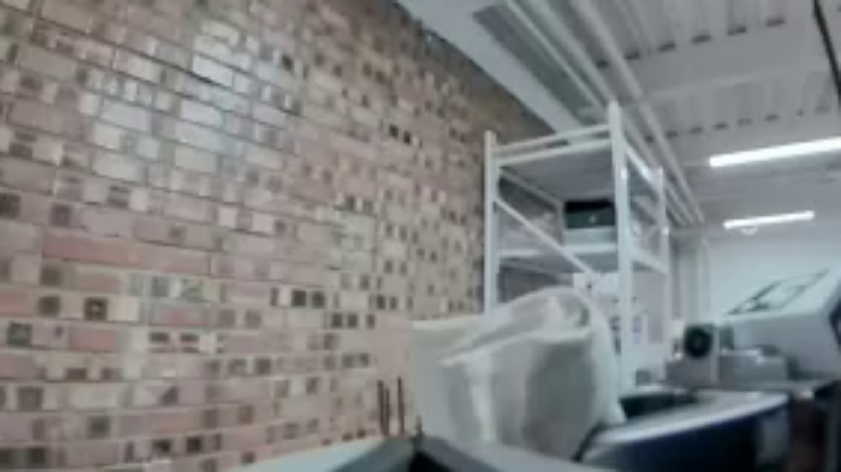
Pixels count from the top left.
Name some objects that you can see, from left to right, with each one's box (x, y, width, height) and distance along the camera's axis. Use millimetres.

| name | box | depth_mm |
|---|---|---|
| white fabric bag | [410, 288, 214, 169] | 134 |
| white metal shelf | [484, 104, 191, 285] | 2199 |

